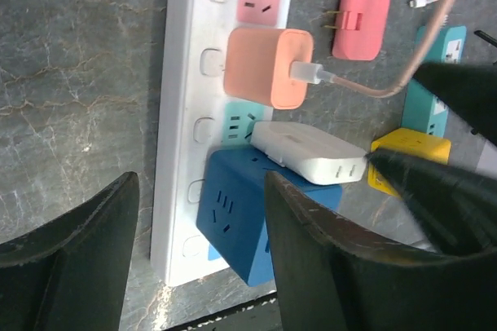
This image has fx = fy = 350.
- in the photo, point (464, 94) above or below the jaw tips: Above.
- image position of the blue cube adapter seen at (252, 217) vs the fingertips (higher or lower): Lower.
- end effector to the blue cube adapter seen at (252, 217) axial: 0.006 meters.
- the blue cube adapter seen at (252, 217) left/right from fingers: 0.028 meters to the right.
